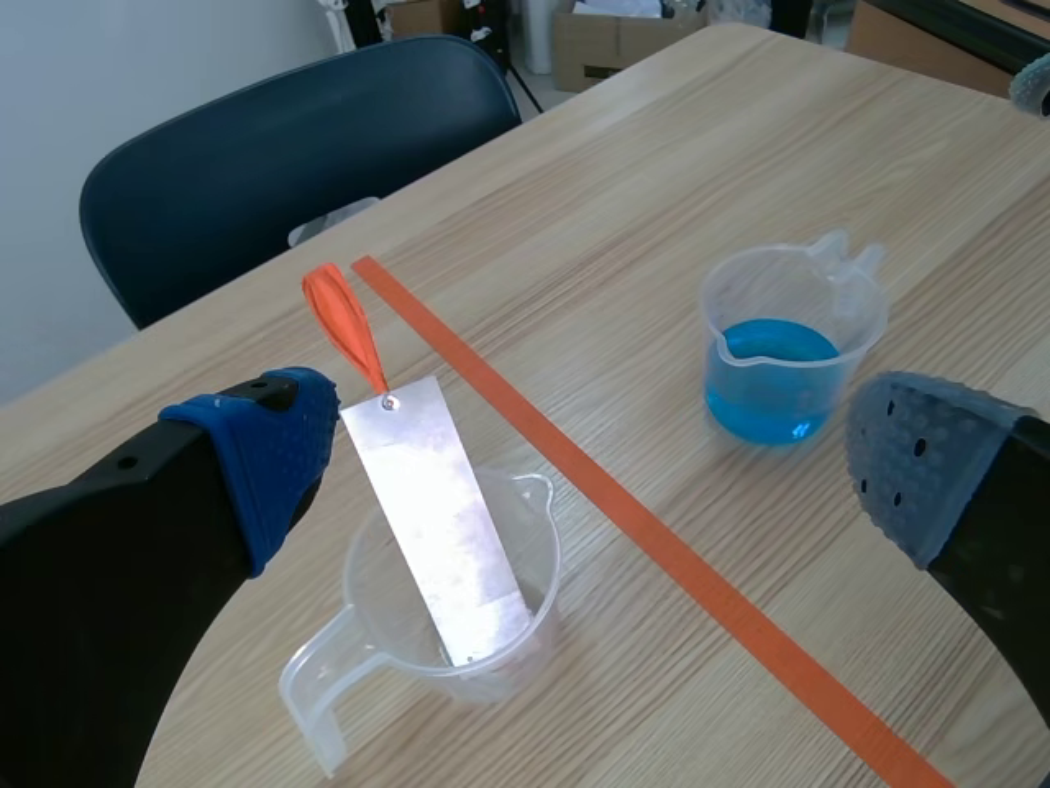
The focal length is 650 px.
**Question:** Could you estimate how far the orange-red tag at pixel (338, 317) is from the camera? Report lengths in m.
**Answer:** 0.263 meters

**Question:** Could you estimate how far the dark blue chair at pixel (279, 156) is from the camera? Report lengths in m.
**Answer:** 0.632 meters

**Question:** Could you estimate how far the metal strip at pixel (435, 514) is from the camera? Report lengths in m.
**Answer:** 0.294 meters

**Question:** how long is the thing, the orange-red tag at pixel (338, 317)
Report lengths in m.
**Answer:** 0.059 meters

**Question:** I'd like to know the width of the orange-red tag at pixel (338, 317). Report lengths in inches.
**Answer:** 0.6 inches

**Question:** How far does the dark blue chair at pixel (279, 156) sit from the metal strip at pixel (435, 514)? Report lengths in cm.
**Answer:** 49.3 centimeters

